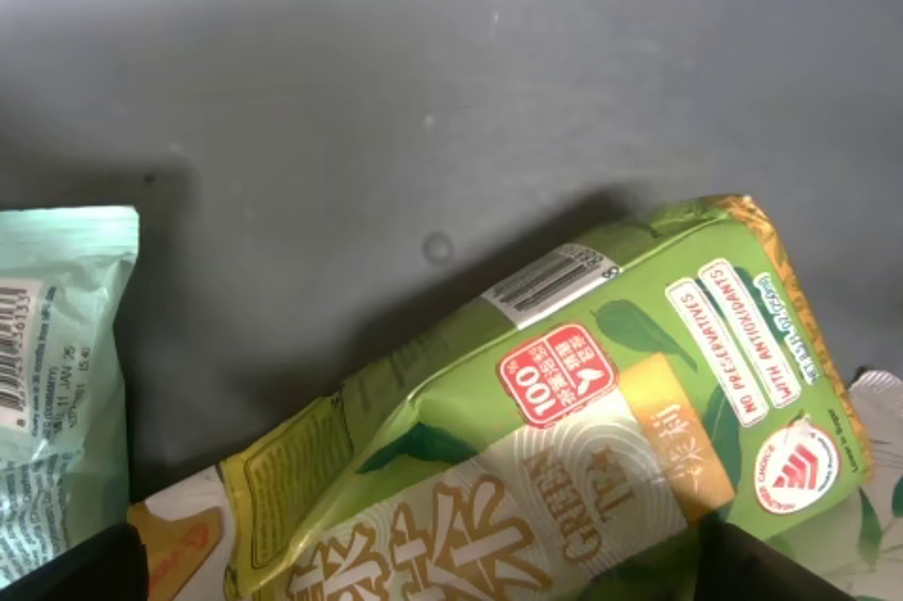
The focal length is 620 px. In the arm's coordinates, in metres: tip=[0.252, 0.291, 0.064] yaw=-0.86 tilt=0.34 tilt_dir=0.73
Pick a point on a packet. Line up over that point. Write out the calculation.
Packet: pixel (477, 494)
Going straight down, the gripper lands at: (405, 559)
Offset right in the image ≈ 0.011 m
Offset up in the image ≈ 0.011 m
Image right, in the arm's axes = (cos(yaw), sin(yaw)) = (cos(-0.86), sin(-0.86)) = (0.652, -0.758)
Image up, in the arm's axes = (-sin(yaw), cos(yaw)) = (0.758, 0.652)
Move = offset right × image right + offset up × image up = 0.011 × (0.652, -0.758) + 0.011 × (0.758, 0.652) = (0.016, -0.001) m
Target = tip + move = (0.252, 0.291) + (0.016, -0.001) = (0.268, 0.290) m
Distance to move = √(0.016² + (-0.001)²) = 0.016 m
Lined up already (within 0.02 m)? 0.016 < 0.02, so yes
